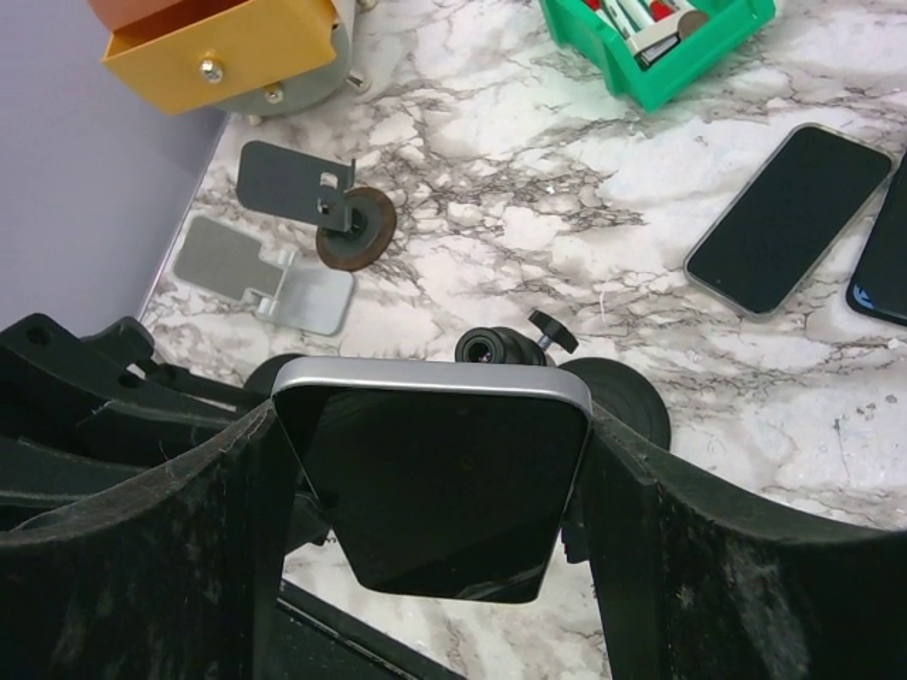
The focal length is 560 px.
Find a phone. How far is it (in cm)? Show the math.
Position in the image: (782, 223)
Edges: (721, 297), (850, 141)
Span in pixels = sqrt((850 - 721)**2 + (297 - 141)**2) = 202 px
Physical span ~ 14.7 cm
Depth = focal length * physical span / span in pixels = 560 * 14.7 / 202 = 40.8 cm
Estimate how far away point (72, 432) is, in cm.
18.7
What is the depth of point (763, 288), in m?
0.391
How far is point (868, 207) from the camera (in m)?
0.388
